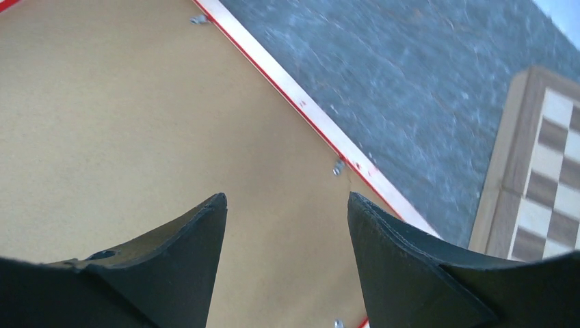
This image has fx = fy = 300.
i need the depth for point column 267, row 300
249 millimetres
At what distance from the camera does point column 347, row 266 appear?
262 millimetres
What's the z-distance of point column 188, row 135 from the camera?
260 millimetres
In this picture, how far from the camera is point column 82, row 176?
242 millimetres
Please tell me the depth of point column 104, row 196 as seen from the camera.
242 millimetres
